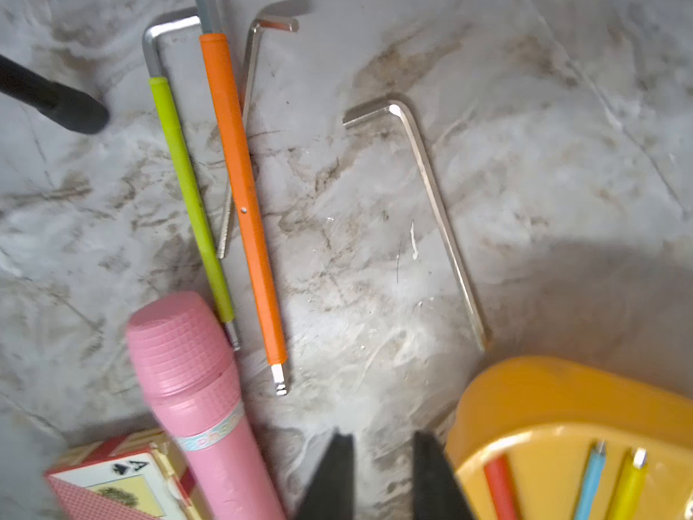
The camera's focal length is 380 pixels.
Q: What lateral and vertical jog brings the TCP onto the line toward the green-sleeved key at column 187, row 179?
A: left by 10.3 centimeters; up by 2.5 centimeters
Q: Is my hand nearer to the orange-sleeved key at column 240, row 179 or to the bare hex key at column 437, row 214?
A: the bare hex key
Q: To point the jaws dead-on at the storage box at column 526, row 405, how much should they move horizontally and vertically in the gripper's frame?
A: right by 5.6 centimeters; down by 3.7 centimeters
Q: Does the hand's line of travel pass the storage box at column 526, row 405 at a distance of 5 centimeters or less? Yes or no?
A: no
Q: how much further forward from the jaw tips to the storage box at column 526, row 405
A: 4.7 centimeters
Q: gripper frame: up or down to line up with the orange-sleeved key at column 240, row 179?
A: up
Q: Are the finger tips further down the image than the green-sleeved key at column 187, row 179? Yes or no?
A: yes
